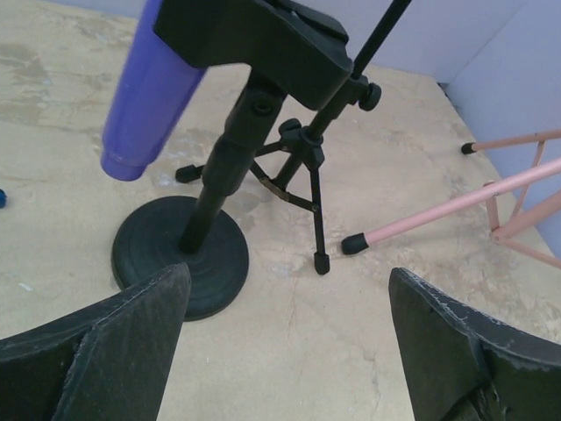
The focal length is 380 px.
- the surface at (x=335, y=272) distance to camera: 380 millimeters.
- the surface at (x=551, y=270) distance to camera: 548 millimeters.
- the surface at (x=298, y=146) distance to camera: 329 millimeters.
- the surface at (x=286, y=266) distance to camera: 361 millimeters.
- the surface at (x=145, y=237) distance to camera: 301 millimeters.
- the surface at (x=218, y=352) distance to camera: 294 millimeters.
